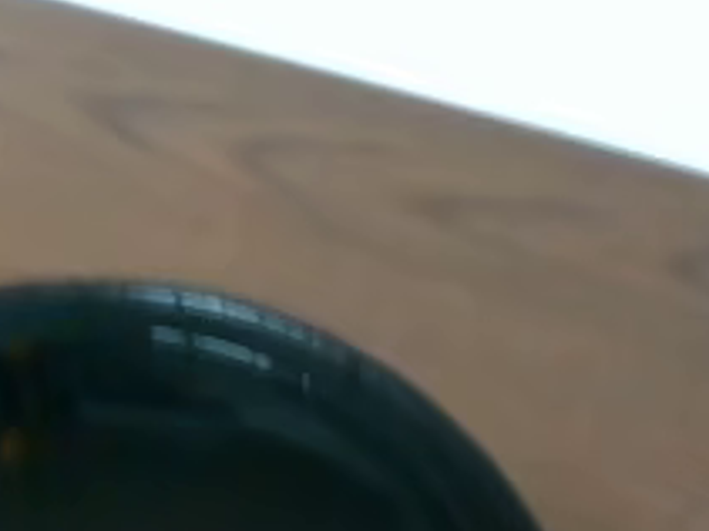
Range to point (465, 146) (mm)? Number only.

655

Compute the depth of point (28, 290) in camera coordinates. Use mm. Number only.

483

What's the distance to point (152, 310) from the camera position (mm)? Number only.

488

